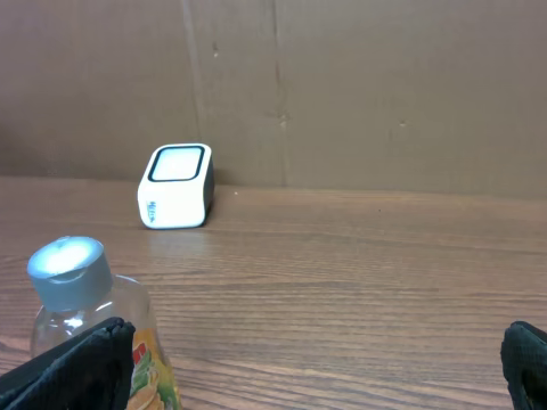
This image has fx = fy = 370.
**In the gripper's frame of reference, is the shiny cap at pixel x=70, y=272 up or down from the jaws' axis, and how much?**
31 millimeters down.

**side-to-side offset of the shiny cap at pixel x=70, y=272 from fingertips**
122 millimeters to the left.

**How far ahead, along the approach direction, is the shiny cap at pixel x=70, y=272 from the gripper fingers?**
72 millimeters.

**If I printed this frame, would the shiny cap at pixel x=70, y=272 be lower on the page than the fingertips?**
No.

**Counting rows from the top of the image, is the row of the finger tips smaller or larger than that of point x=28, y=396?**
Smaller.

